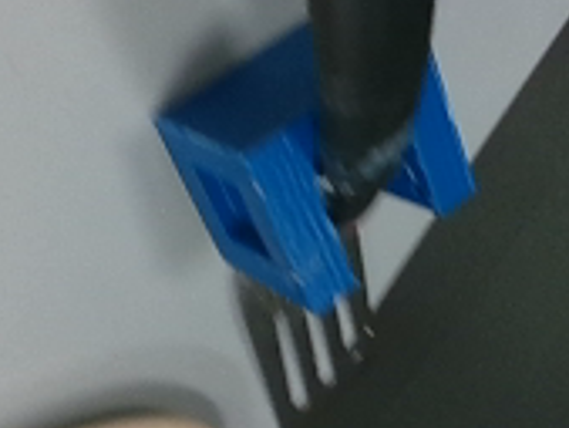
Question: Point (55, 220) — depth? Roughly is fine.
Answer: Around 23 cm.

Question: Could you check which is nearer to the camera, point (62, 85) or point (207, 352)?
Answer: The closer one is point (62, 85).

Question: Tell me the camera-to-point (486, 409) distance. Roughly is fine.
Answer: Maybe 45 cm.

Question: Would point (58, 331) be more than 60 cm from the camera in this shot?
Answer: no

